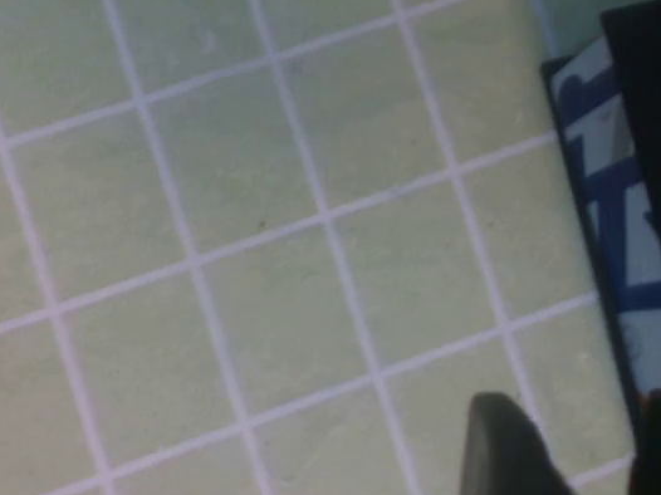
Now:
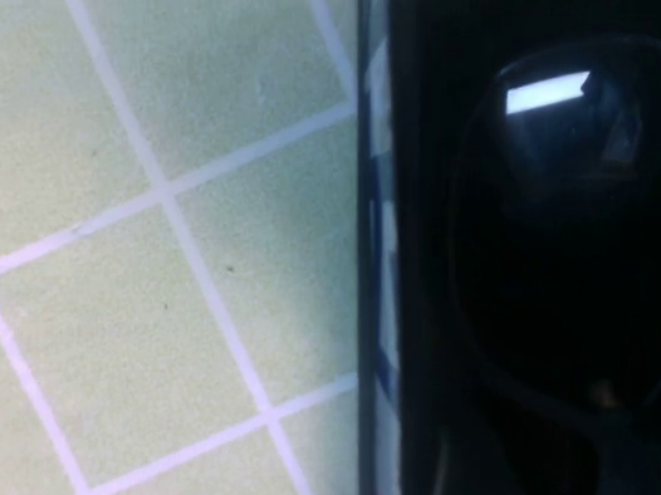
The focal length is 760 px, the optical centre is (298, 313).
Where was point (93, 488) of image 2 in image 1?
[382, 368]
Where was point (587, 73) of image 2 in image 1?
out of view
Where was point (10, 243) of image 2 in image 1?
[347, 194]
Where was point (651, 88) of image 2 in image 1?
out of view
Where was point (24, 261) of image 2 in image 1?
[355, 207]
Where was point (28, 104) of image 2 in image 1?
[370, 108]
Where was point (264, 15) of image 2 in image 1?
[523, 70]
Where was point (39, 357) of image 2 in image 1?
[357, 272]
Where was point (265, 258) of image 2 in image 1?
[512, 219]
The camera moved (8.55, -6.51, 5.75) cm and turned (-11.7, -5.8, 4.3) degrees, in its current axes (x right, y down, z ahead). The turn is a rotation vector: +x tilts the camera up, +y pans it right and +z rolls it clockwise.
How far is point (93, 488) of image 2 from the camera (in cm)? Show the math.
Match in image 1: (382, 368)
Lens distortion: small
Without the rotation = (382, 368) rotated by (11.7, 5.8, -4.3) degrees = (460, 202)
Shift in x = 460 - 93 = 367 px
Pixels from centre = 460 - 298 = 162 px
Depth = (focal length × move right - pixels from centre × move ahead) / shift = (760 × 8.55 - 162 × 5.75) / 367 = (6498 - 931.5) / 367 = 5566.5 / 367 = 15.2 cm
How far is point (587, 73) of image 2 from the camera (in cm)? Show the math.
Match in image 1: out of view, so can't triangulate
Depth ≈ 13.0 cm
